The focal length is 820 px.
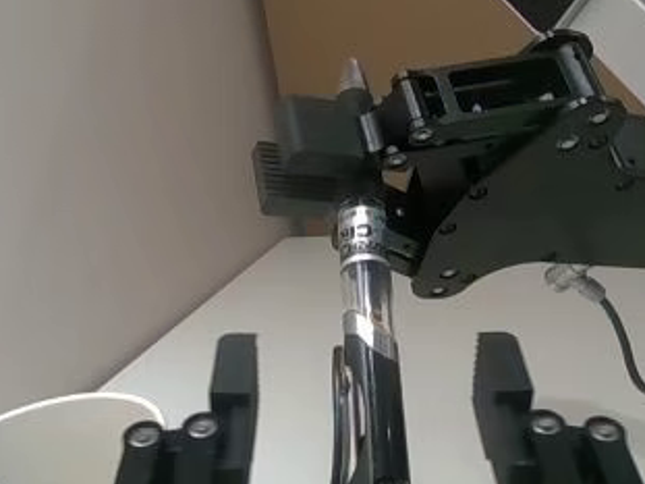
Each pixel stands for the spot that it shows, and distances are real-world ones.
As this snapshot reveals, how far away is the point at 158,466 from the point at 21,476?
183 millimetres

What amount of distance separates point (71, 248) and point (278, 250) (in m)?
0.292

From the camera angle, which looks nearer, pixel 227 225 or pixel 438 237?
pixel 438 237

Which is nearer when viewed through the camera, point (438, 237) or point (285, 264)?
point (438, 237)

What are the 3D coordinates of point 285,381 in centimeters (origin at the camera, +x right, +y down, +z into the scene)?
(-2.5, 9.3, 55.7)

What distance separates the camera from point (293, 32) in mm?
805

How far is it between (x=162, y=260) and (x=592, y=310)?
344 millimetres

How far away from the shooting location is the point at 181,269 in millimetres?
710

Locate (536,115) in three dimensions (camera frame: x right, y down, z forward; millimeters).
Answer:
(50, -30, 189)

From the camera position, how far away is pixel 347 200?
0.196 metres

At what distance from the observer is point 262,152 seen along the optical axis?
0.660ft

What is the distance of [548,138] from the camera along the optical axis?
194 millimetres

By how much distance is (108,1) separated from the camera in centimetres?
62.2

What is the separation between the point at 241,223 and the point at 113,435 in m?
0.508

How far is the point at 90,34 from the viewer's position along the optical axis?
0.601 m

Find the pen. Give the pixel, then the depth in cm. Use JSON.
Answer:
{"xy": [368, 358], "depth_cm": 17.4}

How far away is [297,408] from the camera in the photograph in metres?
0.519

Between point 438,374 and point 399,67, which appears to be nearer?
point 438,374
